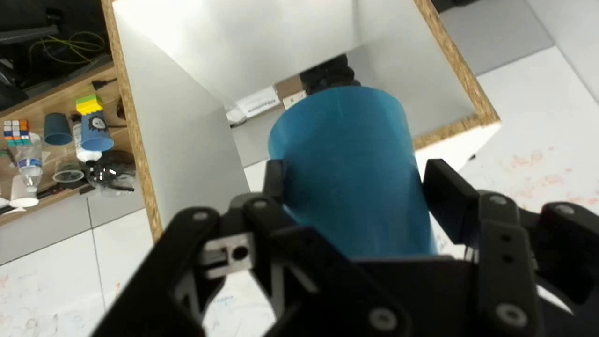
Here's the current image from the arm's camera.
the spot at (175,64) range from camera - 483 millimeters
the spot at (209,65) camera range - 513 millimeters
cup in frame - true
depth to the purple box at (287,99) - purple box not visible
